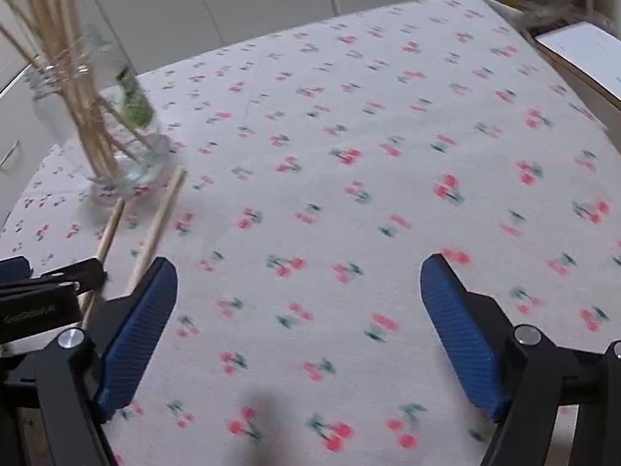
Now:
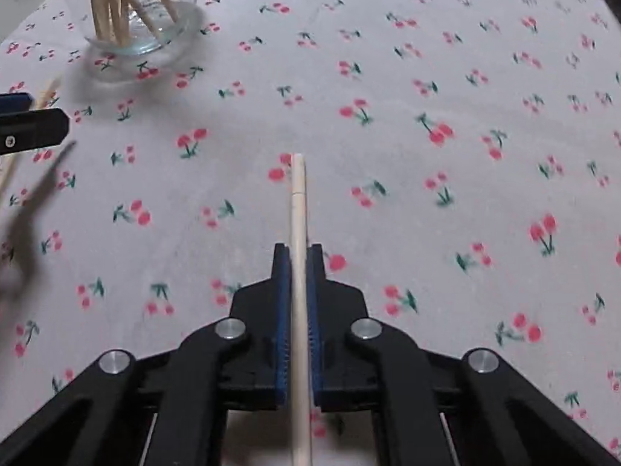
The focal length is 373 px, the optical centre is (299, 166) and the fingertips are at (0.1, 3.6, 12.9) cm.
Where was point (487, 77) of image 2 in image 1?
[380, 103]
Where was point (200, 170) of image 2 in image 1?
[193, 239]
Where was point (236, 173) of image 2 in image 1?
[217, 232]
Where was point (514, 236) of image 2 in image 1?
[425, 199]
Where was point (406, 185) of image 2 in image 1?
[332, 198]
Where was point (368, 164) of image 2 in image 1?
[303, 195]
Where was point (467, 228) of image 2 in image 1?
[385, 209]
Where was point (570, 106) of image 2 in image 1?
[453, 93]
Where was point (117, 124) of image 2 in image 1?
[129, 231]
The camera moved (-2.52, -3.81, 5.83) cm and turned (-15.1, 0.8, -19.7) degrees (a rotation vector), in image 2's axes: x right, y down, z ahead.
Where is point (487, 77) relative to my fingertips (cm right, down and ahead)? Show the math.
In image 1: (380, 103)
Lens distortion: too large to triangulate
Depth ≈ 17.6 cm
Right of the camera ≈ 10.0 cm
Down from the camera ≈ -4.7 cm
Offset = (right, down, depth) - fingertips = (10.0, -4.7, 17.6) - (0.1, 3.6, 12.9) = (9.9, -8.3, 4.7) cm
Between the fingers? no
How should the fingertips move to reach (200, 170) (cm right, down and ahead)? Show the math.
In image 1: (193, 239)
Lens distortion: small
Corrected for the turn = (193, 239) rotated by (15.1, -0.8, 19.7) degrees = (186, 101)
Shift in y = 101 - 170 = -69 px
Pixels from centre = 101 - 166 = -65 px
Depth = (focal length · move down - pixels from centre · move ahead) / shift = (373 · (-3.81) - (-65) · 5.83) / (-69) = (-1421.13 - (-378.95)) / (-69) = -1042.18 / (-69) = 15.1 cm
Right of the camera = (x - centre x) · depth / focal length = (200 - 299) · 15.1 / 373 = -4.0 cm
Down from the camera = (y - centre y) · depth / focal length = (170 - 166) · 15.1 / 373 = 0.2 cm
Offset = (right, down, depth) - fingertips = (-4.0, 0.2, 15.1) - (0.1, 3.6, 12.9) = (-4.1, -3.4, 2.2) cm
Between the fingers? no
